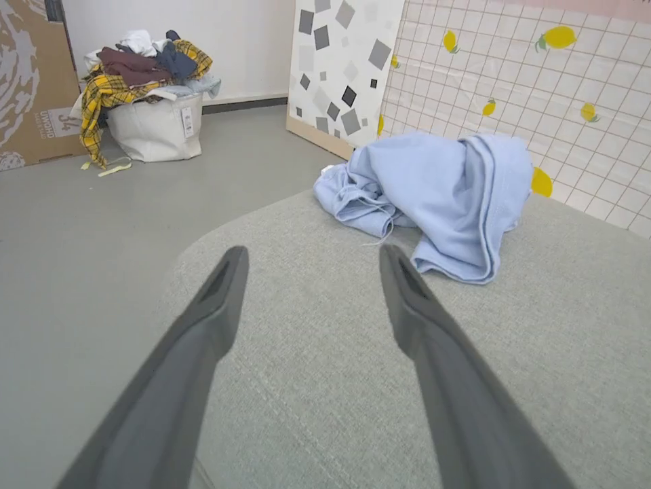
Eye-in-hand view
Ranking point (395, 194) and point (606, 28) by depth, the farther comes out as point (606, 28).
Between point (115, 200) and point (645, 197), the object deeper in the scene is point (115, 200).
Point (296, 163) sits 131 cm from the camera.
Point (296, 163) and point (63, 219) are 80 cm apart.
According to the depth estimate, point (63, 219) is 88 cm from the camera.
